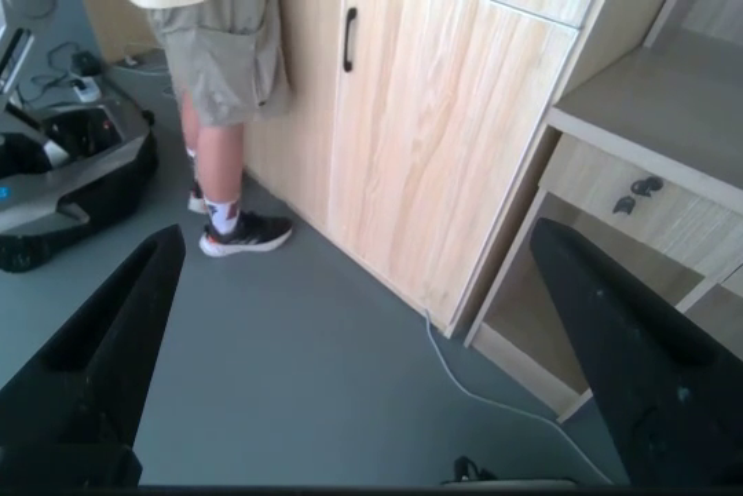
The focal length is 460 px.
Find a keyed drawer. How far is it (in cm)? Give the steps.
Location: (676, 221)
Opposite edges: (635, 239), (663, 179)
Apparent size = √((663 - 635)² + (239 - 179)²) = 66 px
Physical size ≈ 9.9 cm
Depth = focal length × physical size / apparent size = 460 × 9.9 / 66 = 69.0 cm
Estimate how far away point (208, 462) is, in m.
0.94
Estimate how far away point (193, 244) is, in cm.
130.6
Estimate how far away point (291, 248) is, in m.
1.31
